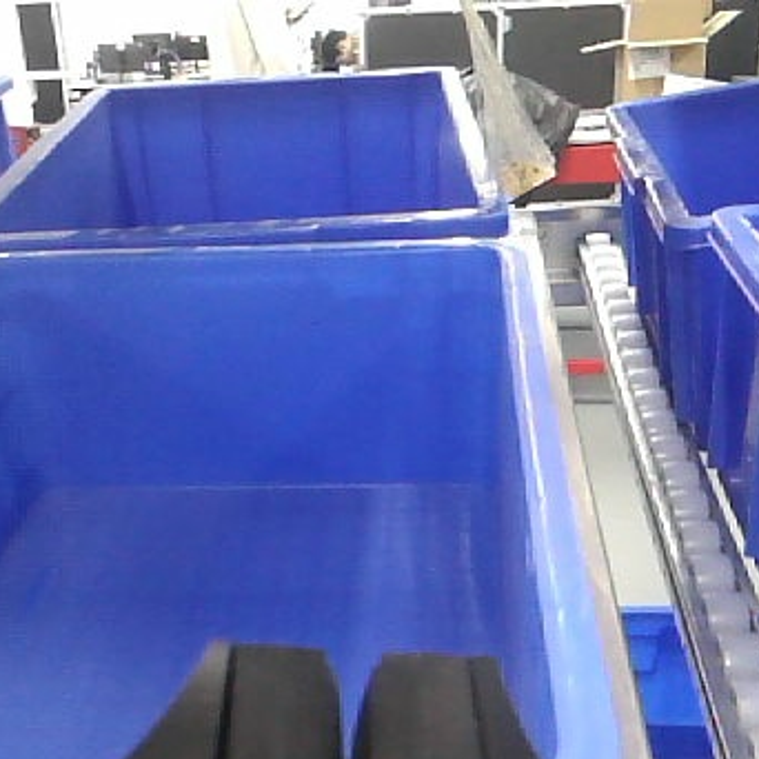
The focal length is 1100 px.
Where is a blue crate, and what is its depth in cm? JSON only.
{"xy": [329, 156], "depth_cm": 110.1}
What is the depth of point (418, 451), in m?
0.689
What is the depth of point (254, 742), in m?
0.104
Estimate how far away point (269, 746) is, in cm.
10.4
